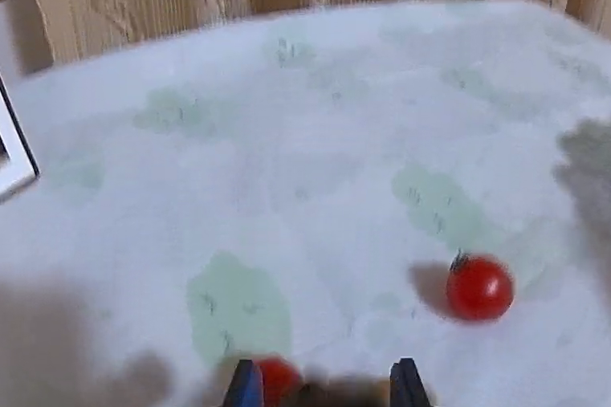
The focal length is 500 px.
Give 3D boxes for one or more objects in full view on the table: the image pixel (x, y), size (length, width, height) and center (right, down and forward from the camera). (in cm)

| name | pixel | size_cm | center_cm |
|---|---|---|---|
| red tomato | [478, 287] | [2.7, 2.0, 2.2] | [7.2, 3.7, 19.6] |

